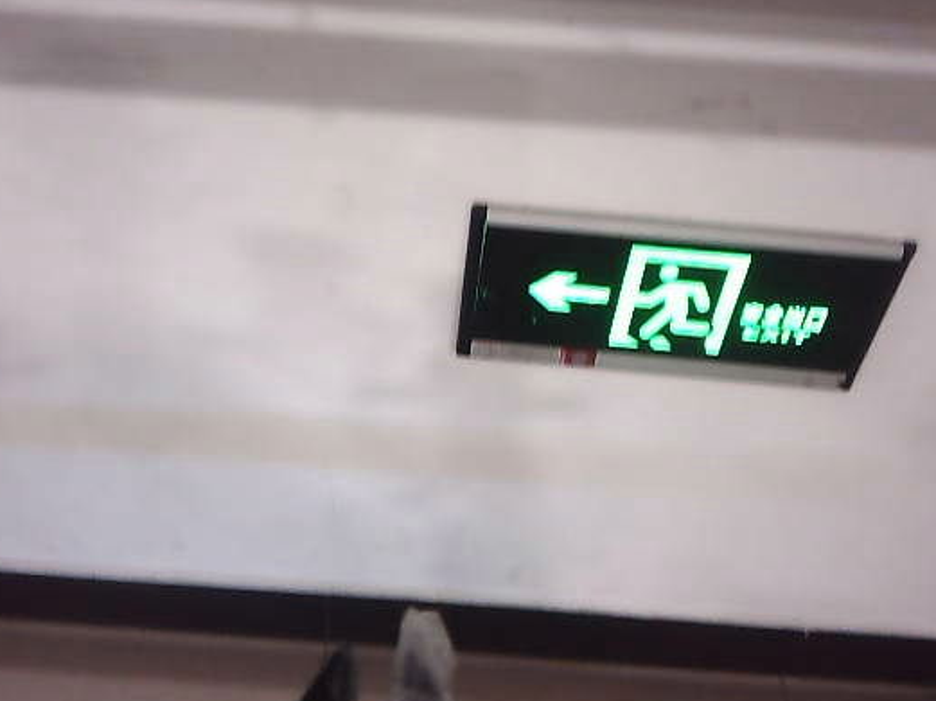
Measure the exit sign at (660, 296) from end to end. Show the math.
True size ≈ 37.4 cm
Opposite edges: (466, 280), (883, 315)
Size in the image = √((883 − 466)² + (315 − 280)²) = 418 px
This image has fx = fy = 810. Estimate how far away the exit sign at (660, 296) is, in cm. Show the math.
Depth = focal length × true size ÷ size in the image = 810 × 37.4 ÷ 418 = 72.5 cm
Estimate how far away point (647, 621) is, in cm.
99.7
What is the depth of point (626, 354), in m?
0.77
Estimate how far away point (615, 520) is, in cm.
90.2
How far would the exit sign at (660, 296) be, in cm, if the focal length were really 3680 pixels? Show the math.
Depth = focal length × true size ÷ size in the image = 3680 × 37.4 ÷ 418 = 329.3 cm
